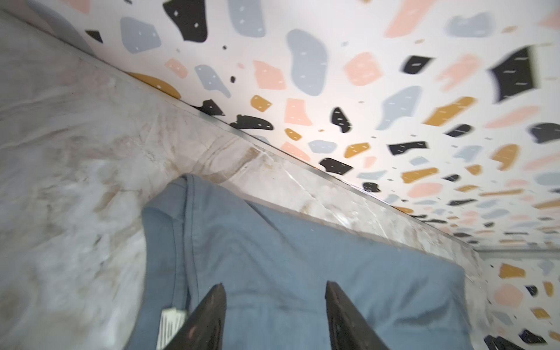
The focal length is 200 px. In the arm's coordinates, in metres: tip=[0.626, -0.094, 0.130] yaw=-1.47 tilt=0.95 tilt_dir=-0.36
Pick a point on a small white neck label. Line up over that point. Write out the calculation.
Small white neck label: at (170, 322)
Going straight down, the gripper lands at: (211, 280)
Error right in the picture: about -0.029 m
Error up in the picture: about -0.027 m
Picture right, in the arm's axes = (cos(yaw), sin(yaw)) = (cos(-1.47), sin(-1.47)) = (0.101, -0.995)
Picture up, in the arm's axes = (-sin(yaw), cos(yaw)) = (0.995, 0.101)
Move = error right * picture right + error up * picture up = -0.029 * (0.101, -0.995) + (-0.027) * (0.995, 0.101) = (-0.030, 0.026) m
Target = tip + move = (0.626, -0.094) + (-0.030, 0.026) = (0.596, -0.068) m
Length of the move = sqrt((-0.030)^2 + 0.026^2) = 0.040 m
Already lined up (within 0.02 m)? 0.040 >= 0.02, so no
